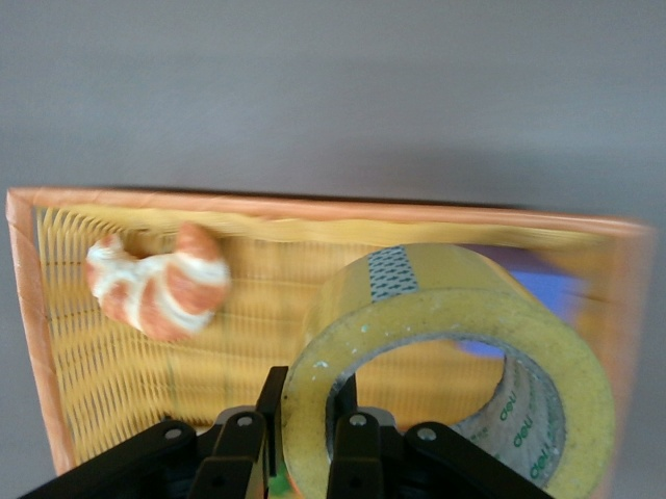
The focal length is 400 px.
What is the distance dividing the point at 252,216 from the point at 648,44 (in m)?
0.290

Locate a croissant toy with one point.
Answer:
(161, 282)

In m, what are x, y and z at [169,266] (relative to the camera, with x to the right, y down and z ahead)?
(-0.114, 0.009, 0.273)

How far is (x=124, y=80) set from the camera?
0.281 m

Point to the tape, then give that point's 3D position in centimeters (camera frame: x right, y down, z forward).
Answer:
[458, 313], at (3.6, 1.8, 11.9)

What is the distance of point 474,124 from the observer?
0.286 m

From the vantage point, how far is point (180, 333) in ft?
0.928

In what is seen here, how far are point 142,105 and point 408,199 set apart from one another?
20.3cm

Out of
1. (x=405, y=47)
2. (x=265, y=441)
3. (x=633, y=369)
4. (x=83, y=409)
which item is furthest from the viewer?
(x=633, y=369)

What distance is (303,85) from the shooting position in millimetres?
281

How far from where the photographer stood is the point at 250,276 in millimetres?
314

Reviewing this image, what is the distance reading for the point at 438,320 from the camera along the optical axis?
0.120 m

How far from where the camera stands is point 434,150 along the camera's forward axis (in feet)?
0.953

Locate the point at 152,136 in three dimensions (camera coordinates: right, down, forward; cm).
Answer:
(-13.3, -8.5, 29.1)

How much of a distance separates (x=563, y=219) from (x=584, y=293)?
6.2 cm

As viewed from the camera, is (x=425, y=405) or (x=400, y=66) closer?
(x=400, y=66)

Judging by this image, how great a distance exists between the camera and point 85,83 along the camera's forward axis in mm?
282

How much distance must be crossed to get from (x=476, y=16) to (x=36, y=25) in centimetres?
29.8

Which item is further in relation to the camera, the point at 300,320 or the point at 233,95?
the point at 300,320
